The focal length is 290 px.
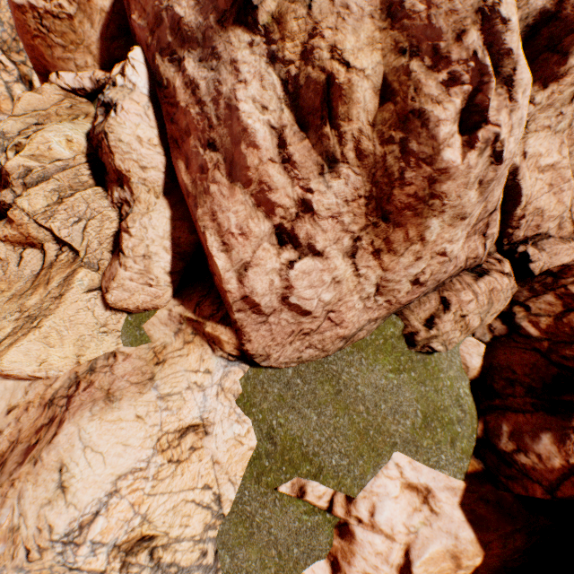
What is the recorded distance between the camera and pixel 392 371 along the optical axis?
635cm

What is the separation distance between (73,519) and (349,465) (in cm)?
498

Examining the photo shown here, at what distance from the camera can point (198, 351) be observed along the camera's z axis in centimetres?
657

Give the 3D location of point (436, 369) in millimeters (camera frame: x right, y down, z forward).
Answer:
(3354, 1843, 6445)

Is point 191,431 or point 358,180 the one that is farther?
point 191,431

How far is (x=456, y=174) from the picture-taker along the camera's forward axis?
4.11 metres

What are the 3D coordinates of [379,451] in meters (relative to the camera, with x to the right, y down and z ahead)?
(1.99, 3.53, 6.15)

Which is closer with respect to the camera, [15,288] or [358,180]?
[358,180]

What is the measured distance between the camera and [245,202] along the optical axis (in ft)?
16.8

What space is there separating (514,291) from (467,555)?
18.9 ft

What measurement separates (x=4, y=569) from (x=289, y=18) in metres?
9.28

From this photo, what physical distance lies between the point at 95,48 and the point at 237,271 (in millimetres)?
6513

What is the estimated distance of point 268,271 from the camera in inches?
206

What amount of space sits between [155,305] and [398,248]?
5468 millimetres

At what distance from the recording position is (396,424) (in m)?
6.21

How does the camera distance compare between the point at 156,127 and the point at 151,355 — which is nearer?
the point at 156,127

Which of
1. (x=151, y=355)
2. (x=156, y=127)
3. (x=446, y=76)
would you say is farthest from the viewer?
(x=151, y=355)

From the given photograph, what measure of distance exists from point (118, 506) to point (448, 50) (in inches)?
337

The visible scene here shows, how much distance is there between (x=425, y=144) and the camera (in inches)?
161

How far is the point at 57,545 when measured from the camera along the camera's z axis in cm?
436

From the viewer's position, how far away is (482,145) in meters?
3.97

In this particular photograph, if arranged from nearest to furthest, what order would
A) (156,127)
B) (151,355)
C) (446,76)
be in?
(446,76), (156,127), (151,355)

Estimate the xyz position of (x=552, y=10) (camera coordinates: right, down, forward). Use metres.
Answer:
(4.34, -4.52, 4.69)
